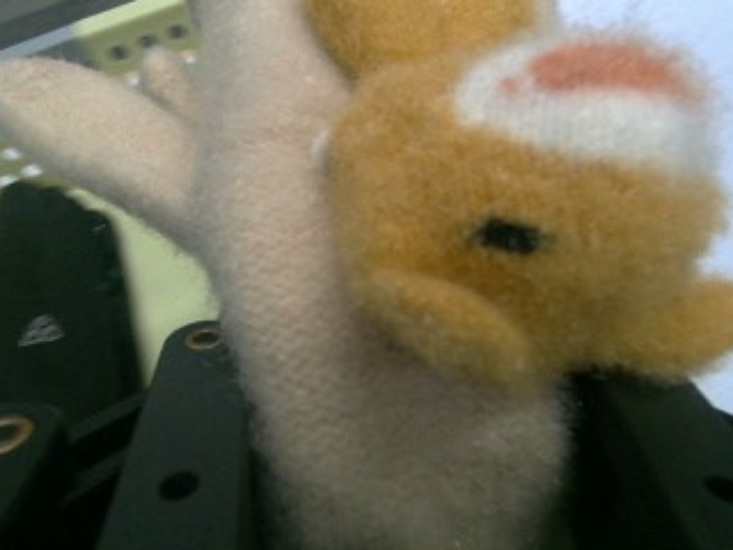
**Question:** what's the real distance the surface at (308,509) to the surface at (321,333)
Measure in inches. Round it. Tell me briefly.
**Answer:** They're about 1 inch apart.

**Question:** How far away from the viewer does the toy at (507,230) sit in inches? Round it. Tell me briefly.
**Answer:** It's about 2 inches away.

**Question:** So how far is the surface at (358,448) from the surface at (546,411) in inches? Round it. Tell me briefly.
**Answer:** Just about 1 inch.

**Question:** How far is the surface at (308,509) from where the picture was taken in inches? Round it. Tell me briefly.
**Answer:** It's 3 inches away.

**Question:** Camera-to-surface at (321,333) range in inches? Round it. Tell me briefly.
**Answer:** Roughly 3 inches.

